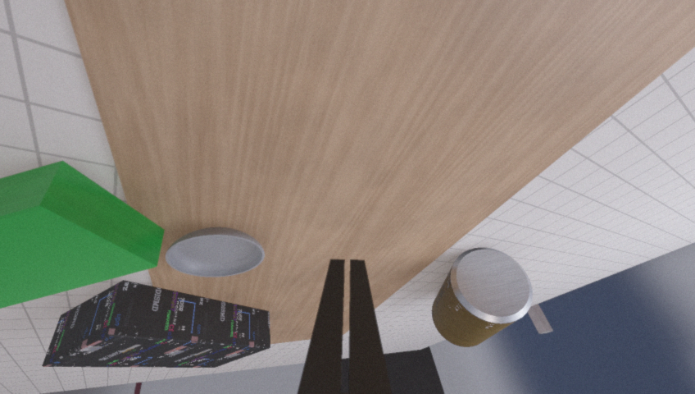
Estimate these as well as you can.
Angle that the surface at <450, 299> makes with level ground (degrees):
87
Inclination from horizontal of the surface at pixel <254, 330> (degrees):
90
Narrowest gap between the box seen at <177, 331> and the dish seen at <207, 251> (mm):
46
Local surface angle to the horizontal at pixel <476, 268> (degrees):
90
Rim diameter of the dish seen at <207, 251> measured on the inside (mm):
52
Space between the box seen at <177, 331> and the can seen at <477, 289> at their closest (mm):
171
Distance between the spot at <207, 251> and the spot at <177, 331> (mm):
77
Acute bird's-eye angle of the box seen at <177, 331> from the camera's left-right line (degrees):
60
